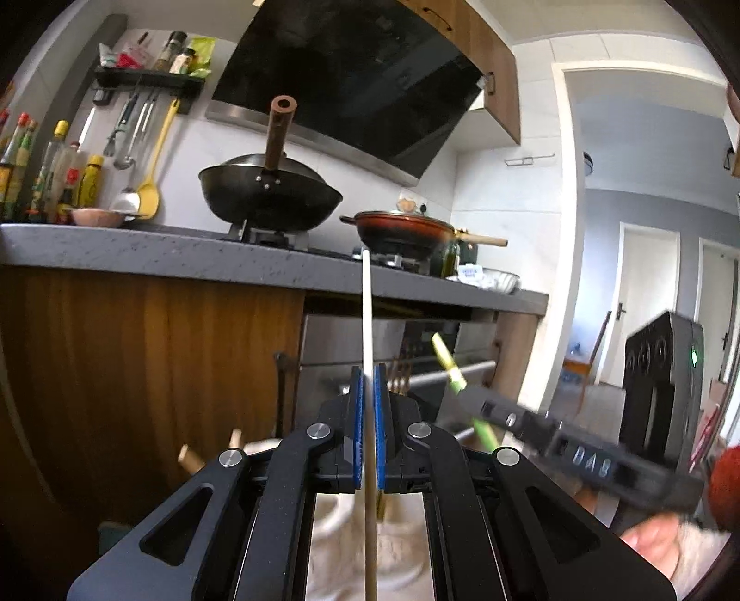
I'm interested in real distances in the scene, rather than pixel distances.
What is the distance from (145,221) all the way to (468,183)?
1462mm

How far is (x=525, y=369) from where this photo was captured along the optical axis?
1.092 metres

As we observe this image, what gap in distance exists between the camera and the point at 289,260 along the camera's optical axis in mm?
339

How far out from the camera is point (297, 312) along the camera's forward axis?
39.1 cm

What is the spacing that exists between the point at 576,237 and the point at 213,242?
125.8cm

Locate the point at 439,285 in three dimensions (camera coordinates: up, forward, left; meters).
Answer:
(0.037, 0.530, -0.132)

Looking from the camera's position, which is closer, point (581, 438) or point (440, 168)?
point (581, 438)

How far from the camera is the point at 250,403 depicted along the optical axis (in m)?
0.367

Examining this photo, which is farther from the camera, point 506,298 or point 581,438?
point 506,298

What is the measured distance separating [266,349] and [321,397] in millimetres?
133

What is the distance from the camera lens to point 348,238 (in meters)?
1.102

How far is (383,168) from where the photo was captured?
3.483 ft

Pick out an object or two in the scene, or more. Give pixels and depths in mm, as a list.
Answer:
- yellow ladle (150, 199): 603 mm
- grey speckled countertop (139, 250): 222 mm
- pale wooden chopstick (366, 315): 154 mm

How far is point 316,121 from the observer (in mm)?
809

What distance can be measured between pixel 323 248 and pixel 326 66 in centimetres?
66.8

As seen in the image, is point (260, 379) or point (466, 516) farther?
point (260, 379)

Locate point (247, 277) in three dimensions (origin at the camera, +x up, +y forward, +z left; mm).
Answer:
(32, 309, 143)

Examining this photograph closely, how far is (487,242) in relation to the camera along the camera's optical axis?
919 mm
